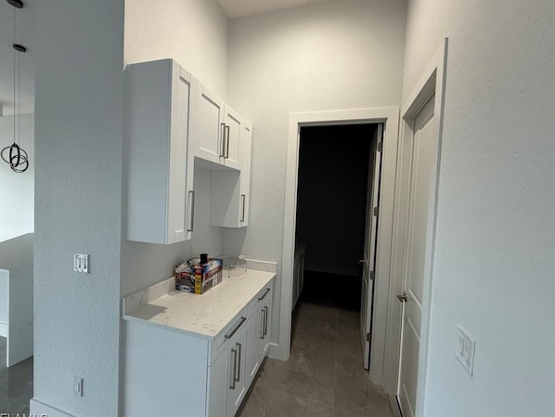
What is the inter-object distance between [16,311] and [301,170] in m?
4.74

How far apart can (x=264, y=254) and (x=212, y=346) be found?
1.15m

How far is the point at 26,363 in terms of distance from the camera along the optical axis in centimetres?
216

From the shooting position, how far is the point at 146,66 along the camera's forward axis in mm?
1324

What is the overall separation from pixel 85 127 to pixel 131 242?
29.2 inches

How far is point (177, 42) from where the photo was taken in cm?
180

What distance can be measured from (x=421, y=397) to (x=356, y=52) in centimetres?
243

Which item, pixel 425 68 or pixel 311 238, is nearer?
pixel 425 68

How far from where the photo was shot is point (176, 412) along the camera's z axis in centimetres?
135

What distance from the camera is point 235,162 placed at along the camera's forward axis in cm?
207

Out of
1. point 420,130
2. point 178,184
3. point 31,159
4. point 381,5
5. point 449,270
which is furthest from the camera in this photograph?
point 31,159

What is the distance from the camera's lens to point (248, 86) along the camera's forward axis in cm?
242

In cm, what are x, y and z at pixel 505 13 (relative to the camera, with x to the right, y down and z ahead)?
(66, -56, 72)

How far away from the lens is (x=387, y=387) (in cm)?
203

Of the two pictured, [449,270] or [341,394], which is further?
[341,394]

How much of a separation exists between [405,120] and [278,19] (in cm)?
151

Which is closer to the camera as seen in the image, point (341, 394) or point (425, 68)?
point (425, 68)

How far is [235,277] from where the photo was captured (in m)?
2.19

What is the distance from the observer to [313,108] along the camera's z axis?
224cm

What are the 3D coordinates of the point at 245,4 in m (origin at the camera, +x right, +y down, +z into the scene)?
(-0.30, -1.87, 2.25)

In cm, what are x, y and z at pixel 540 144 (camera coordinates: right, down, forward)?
(59, -14, 56)

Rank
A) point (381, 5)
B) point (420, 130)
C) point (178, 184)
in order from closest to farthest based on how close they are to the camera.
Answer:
point (178, 184)
point (420, 130)
point (381, 5)

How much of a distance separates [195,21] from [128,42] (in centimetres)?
83
